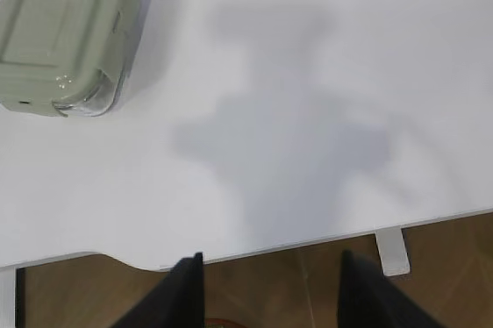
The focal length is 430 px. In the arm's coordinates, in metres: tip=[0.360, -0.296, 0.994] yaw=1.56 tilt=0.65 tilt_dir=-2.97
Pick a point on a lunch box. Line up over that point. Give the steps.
Lunch box: at (57, 53)
Going straight down, the gripper lands at: (318, 286)
Gap right in the picture ≈ -0.169 m
Gap up in the picture ≈ 0.165 m
Picture right, in the arm's axes = (cos(yaw), sin(yaw)) = (cos(1.56), sin(1.56)) = (0.011, 1.000)
Picture up, in the arm's axes = (-sin(yaw), cos(yaw)) = (-1.000, 0.011)
Move = gap right × picture right + gap up × picture up = -0.169 × (0.011, 1.000) + 0.165 × (-1.000, 0.011) = (-0.167, -0.167) m
Goal = tip + move = (0.360, -0.296) + (-0.167, -0.167) = (0.193, -0.463) m
Length of the move = √((-0.167)² + (-0.167)²) = 0.236 m
Already lined up (within 0.02 m)? 0.236 ≥ 0.02, so no
